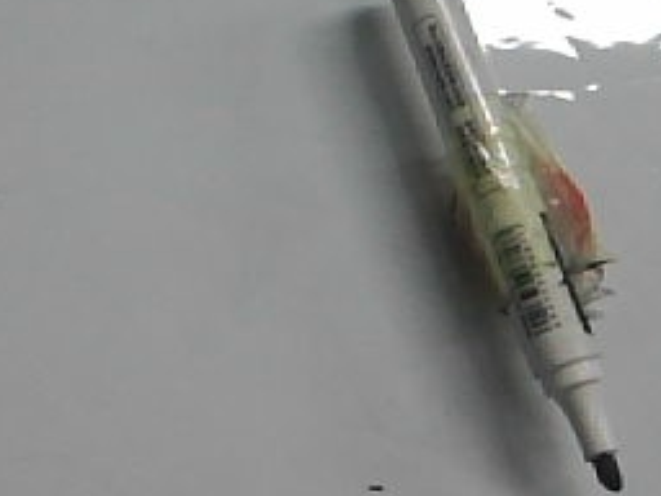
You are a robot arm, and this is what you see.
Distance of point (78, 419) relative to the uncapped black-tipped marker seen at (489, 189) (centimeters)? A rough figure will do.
Straight-line distance, the uncapped black-tipped marker seen at (489, 189) to point (78, 419): 10 centimeters.
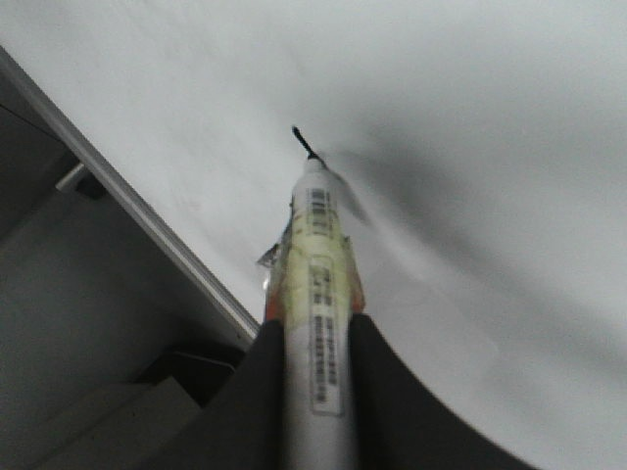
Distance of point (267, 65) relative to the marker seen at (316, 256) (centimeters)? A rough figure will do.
Straight-line distance, the marker seen at (316, 256) to point (267, 65): 7 centimeters.
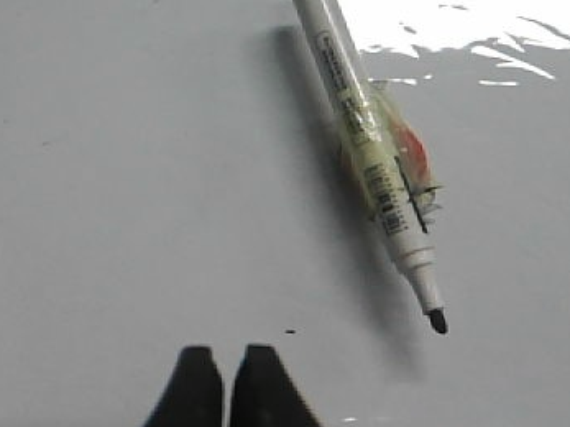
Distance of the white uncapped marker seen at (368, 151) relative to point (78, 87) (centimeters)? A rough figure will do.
Straight-line distance, point (78, 87) to the white uncapped marker seen at (368, 151): 11 centimeters.
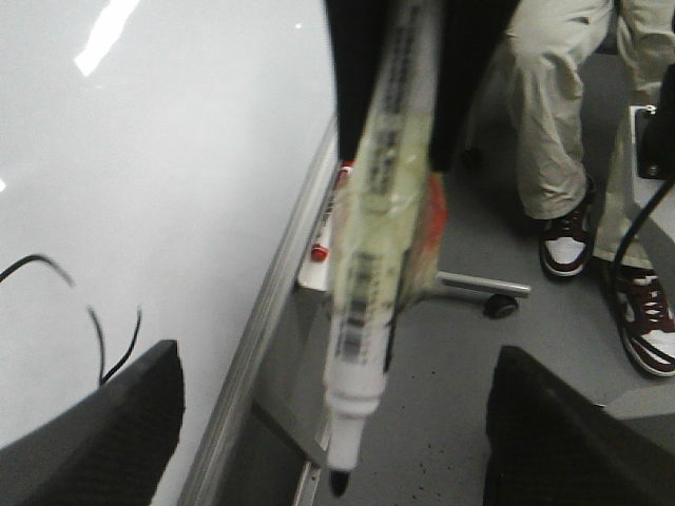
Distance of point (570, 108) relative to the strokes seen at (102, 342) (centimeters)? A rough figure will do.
Straight-line distance, the strokes seen at (102, 342) to point (570, 108): 100 centimeters.
